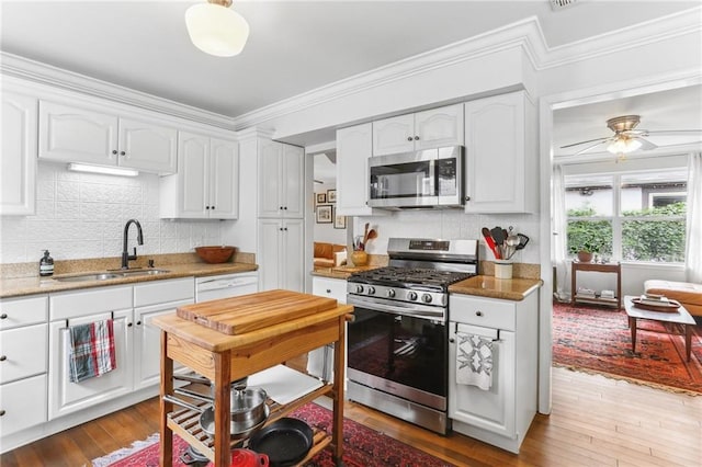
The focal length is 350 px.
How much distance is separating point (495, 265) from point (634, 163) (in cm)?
482

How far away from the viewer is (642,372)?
3164 millimetres

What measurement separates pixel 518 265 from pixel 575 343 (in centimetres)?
213

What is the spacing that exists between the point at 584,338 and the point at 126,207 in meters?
5.12

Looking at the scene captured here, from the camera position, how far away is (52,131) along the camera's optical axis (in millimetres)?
2449

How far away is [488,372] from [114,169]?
3.21 metres

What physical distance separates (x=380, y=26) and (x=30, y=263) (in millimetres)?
3026

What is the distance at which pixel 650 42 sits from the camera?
7.05 feet

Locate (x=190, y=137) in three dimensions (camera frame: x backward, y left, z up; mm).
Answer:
(-3289, 1523, 910)

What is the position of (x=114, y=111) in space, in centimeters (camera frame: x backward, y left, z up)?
(-276, 188, 97)

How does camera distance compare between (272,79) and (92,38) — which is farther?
(272,79)

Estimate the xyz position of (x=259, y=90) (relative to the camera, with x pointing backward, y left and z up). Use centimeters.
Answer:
(-319, 84, 132)

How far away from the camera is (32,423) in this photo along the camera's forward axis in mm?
2090

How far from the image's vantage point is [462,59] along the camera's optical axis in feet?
7.89

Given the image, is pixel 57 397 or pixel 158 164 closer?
pixel 57 397

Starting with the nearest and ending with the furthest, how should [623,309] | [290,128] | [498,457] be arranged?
[498,457] < [290,128] < [623,309]

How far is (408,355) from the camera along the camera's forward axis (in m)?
2.33

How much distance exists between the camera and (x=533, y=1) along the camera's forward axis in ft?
6.34

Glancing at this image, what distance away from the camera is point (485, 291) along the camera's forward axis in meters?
2.05

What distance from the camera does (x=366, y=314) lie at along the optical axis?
8.27ft

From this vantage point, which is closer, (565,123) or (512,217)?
(512,217)

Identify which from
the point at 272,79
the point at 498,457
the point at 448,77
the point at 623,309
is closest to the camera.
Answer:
the point at 498,457

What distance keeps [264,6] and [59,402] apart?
2731mm
